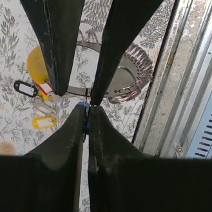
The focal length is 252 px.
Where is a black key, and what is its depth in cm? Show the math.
Location: (25, 88)
Endpoints: (13, 84), (37, 93)
Span in pixels = √((37 - 13)² + (93 - 84)²) = 26 px
True span ≈ 4.9 cm
Depth = focal length × true span / span in pixels = 252 × 4.9 / 26 = 47.5 cm
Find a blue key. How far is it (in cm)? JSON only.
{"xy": [87, 109], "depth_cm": 13.2}
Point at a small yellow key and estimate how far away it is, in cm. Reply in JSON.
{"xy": [44, 121], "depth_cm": 46.5}
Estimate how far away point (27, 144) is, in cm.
49.1
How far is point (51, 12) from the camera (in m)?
0.093
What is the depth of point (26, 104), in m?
0.465
